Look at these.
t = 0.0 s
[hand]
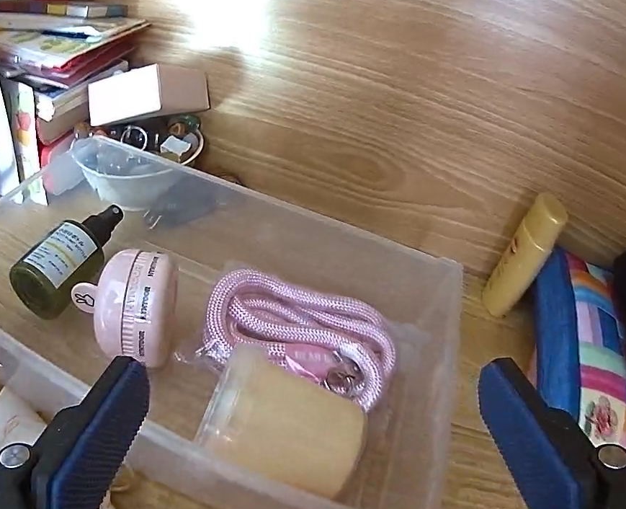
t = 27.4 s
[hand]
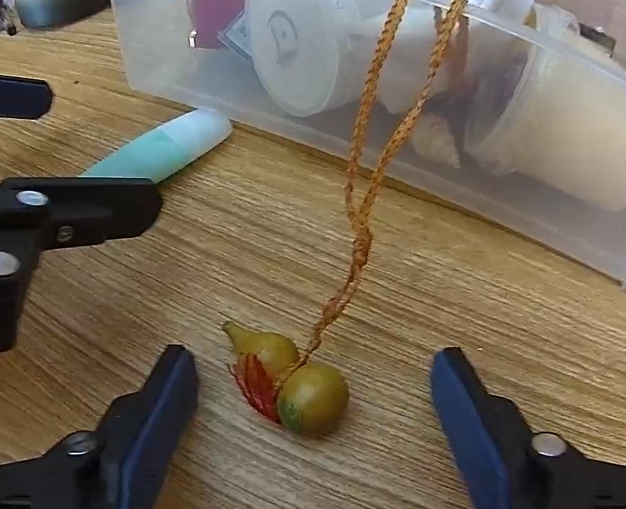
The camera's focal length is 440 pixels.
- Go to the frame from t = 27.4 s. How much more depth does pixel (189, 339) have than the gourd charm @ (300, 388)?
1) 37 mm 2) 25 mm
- 2
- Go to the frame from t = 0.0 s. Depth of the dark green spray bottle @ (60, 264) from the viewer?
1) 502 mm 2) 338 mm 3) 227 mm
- 3
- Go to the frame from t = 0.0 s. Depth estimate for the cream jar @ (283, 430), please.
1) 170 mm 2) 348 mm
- 1
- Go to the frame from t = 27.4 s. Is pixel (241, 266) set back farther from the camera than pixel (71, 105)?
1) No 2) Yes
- 1
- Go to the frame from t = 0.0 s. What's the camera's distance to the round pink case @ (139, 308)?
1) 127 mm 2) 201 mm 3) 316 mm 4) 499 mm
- 2
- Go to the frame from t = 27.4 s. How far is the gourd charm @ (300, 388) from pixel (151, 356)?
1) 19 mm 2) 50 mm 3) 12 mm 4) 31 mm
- 2
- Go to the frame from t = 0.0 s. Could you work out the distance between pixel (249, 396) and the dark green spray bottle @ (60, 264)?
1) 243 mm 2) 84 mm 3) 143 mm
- 3
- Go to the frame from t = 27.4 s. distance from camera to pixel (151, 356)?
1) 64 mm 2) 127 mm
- 2
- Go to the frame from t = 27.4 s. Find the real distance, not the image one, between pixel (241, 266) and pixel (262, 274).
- 8 mm.
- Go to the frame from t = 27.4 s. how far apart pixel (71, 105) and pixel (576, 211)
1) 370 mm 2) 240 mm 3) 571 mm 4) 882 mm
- 2
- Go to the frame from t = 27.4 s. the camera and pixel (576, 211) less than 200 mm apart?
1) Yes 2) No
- 1
